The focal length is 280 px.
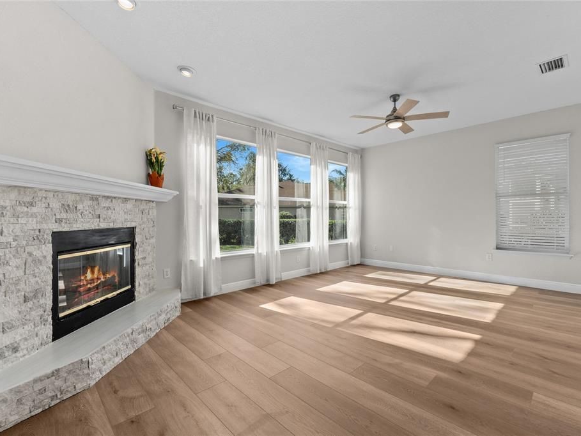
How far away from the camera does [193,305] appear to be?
3.64m

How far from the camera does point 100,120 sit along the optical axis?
2.69 m

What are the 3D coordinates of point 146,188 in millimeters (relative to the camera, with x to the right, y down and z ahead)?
(-1496, -308, 2918)

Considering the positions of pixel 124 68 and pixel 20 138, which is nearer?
pixel 20 138

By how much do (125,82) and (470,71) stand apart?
12.6 ft

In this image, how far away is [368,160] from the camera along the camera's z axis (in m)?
6.67

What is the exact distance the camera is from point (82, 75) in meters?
2.49

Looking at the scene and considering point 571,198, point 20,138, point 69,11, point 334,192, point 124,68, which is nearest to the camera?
point 20,138

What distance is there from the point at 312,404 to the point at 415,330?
1.55 m

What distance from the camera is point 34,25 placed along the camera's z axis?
6.75 ft

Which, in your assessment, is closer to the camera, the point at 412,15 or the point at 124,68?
the point at 412,15

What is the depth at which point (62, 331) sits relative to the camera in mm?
2192

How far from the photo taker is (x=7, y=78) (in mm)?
1858

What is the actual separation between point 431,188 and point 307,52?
403cm

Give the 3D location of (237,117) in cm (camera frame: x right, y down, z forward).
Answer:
(-83, -158, 442)

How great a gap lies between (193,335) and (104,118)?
7.48ft

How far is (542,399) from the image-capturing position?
1704 mm

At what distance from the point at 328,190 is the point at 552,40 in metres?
3.94

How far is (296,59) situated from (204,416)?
10.3 feet

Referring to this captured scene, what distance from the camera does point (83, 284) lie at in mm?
2470

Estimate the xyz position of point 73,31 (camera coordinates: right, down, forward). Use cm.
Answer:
(-184, -159, 240)

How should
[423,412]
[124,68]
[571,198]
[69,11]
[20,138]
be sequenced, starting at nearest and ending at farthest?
[423,412] < [20,138] < [69,11] < [124,68] < [571,198]

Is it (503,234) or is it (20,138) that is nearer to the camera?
(20,138)
